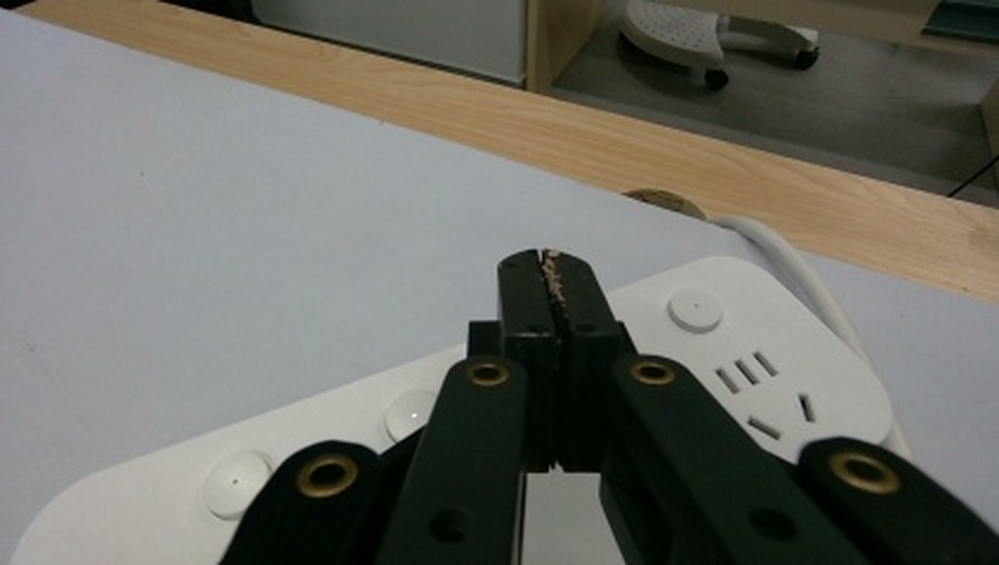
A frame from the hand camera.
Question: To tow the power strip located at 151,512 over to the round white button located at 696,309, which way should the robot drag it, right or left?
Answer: right

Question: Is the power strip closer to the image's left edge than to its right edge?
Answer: yes

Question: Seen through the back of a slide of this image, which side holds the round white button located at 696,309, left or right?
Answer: left

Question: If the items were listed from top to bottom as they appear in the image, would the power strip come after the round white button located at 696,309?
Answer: yes

